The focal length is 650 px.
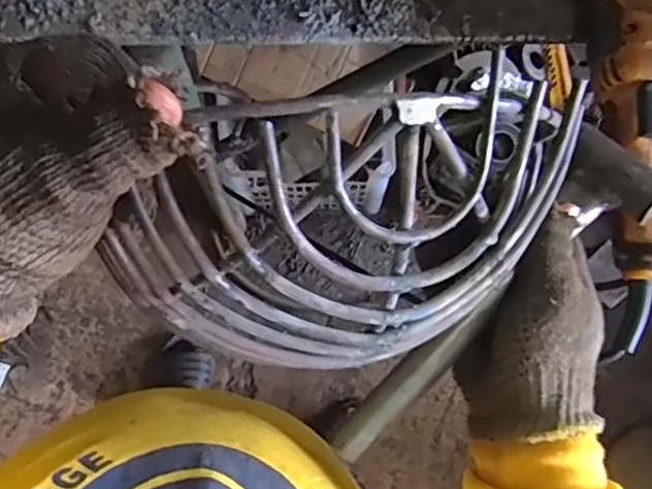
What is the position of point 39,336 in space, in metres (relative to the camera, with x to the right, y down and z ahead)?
(-0.572, 0.184, 1.315)

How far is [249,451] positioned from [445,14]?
1.122 ft

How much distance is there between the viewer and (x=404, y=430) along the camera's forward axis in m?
1.28

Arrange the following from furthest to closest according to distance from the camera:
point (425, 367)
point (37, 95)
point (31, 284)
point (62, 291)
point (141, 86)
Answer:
point (62, 291) → point (425, 367) → point (31, 284) → point (37, 95) → point (141, 86)

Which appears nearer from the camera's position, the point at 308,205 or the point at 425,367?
the point at 308,205

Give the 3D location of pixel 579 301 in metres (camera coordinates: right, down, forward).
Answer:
(0.133, 0.030, 0.339)

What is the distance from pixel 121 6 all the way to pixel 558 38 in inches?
12.91

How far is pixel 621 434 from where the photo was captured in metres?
1.32

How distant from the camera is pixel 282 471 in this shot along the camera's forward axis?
33.6 cm

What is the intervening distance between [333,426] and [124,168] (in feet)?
3.75

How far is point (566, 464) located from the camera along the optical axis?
12.99 inches

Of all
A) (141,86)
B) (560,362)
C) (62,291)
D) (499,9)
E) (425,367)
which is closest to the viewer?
(141,86)

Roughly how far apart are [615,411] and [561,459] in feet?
3.71

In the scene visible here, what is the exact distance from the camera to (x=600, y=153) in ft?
1.23

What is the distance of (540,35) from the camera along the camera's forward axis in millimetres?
488

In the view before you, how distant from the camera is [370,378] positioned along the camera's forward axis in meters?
1.34

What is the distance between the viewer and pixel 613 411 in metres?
1.32

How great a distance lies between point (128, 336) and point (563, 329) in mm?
1124

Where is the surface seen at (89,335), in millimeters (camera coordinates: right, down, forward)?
(-477, 184, 1322)

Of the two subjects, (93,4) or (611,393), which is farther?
(611,393)

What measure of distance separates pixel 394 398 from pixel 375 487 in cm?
99.9

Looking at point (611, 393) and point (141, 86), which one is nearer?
point (141, 86)

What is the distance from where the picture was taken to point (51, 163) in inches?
8.78
